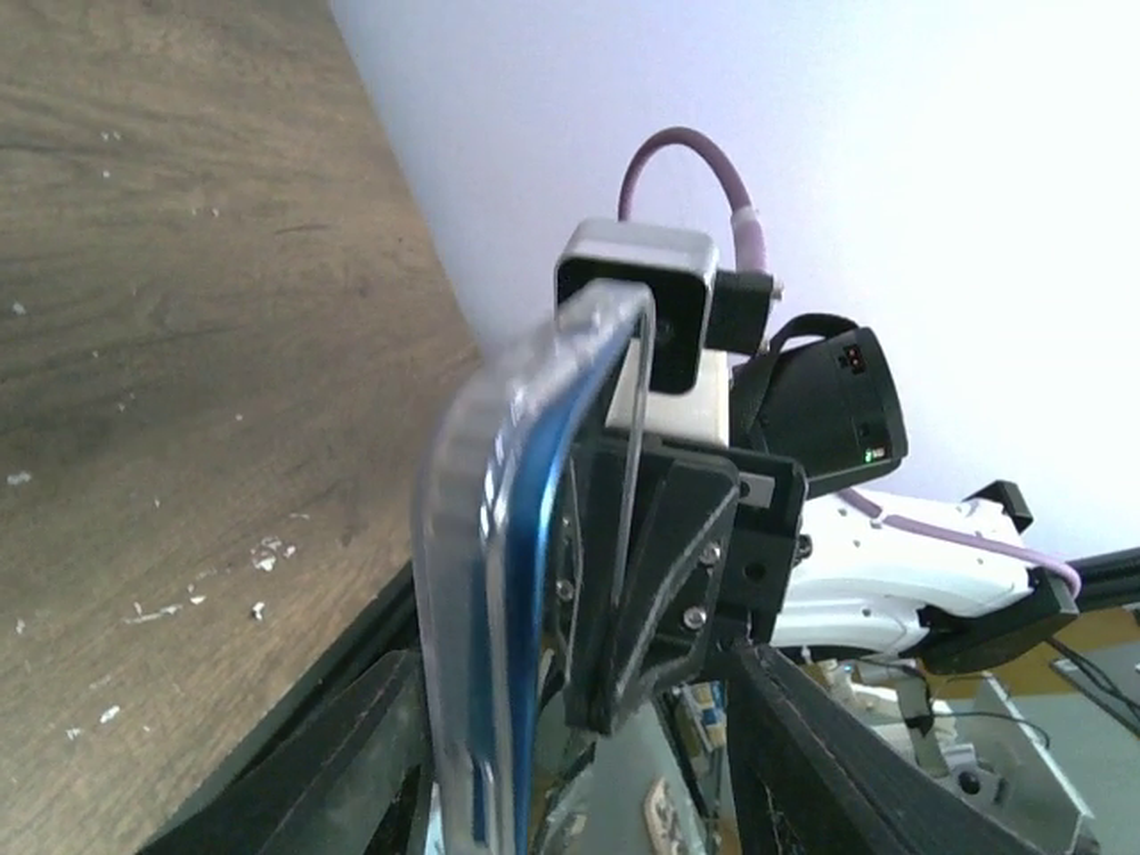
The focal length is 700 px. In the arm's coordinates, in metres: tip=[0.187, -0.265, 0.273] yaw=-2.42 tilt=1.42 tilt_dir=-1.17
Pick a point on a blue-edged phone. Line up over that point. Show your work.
Blue-edged phone: pixel (496, 471)
Where the gripper would land: left of the image
Error right in the image ≈ -0.037 m (as if seen from straight overhead; perspective puts the point's pixel right of the landing spot)
Error up in the image ≈ 0.006 m
Image right, in the arm's axes = (cos(yaw), sin(yaw)) = (cos(-2.42), sin(-2.42)) = (-0.751, -0.661)
Image up, in the arm's axes = (-sin(yaw), cos(yaw)) = (0.661, -0.751)
Move = error right · image right + error up · image up = -0.037 · (-0.751, -0.661) + 0.006 · (0.661, -0.751) = (0.032, 0.020) m
New position = tip + move = (0.187, -0.265) + (0.032, 0.020) = (0.219, -0.245) m
Length of the move = √(0.032² + 0.020²) = 0.038 m
Lined up to begin with (within 0.02 m)? 0.038 ≥ 0.02, so no
